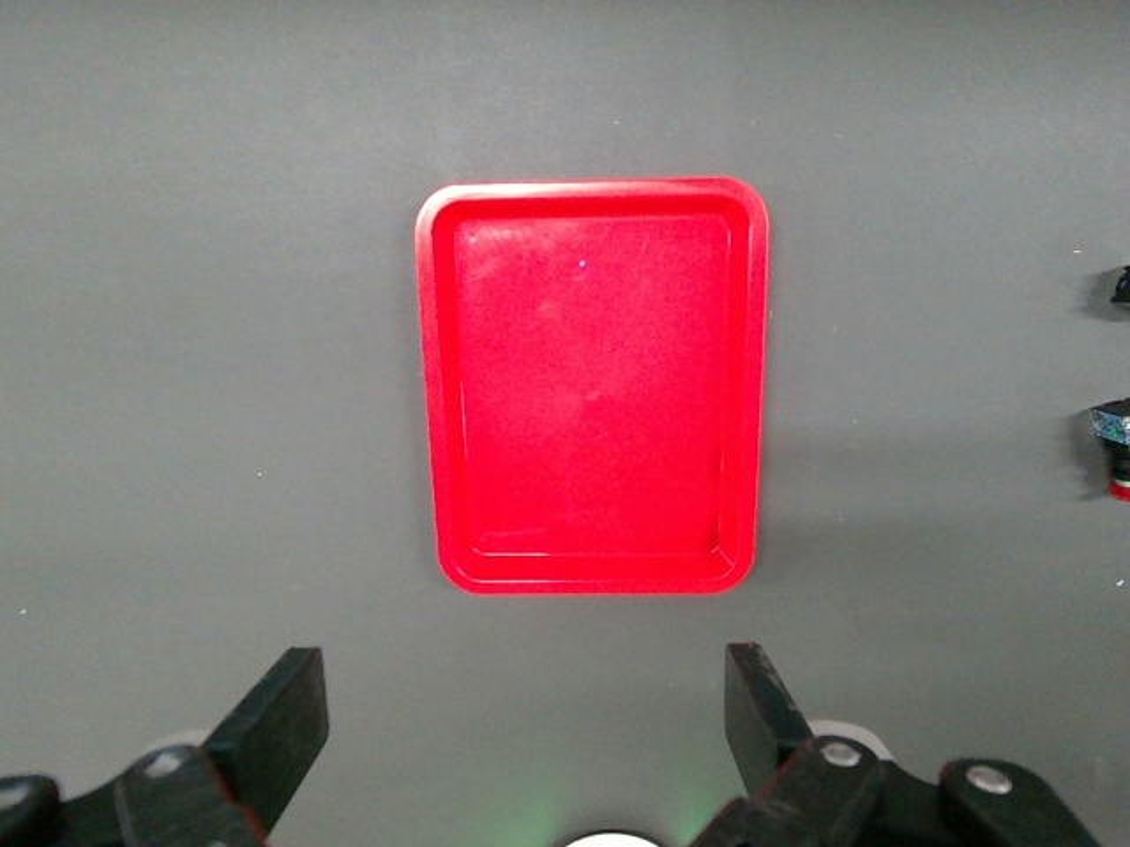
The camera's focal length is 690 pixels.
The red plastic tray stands two centimetres high.
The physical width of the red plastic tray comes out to twenty-seven centimetres.
